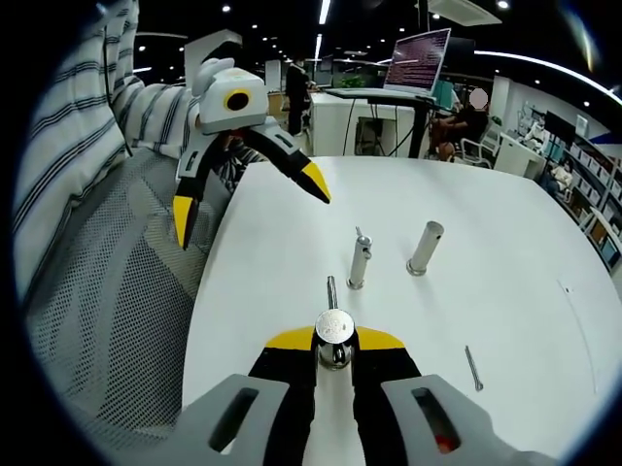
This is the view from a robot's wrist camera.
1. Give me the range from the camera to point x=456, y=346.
15.1 cm.
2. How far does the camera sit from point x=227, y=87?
14.0 cm.
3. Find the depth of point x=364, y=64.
360.5 cm.
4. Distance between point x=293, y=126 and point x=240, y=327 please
370.1 cm.
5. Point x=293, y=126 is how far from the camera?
322.0 cm.
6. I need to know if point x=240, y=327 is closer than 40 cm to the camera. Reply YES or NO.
YES.
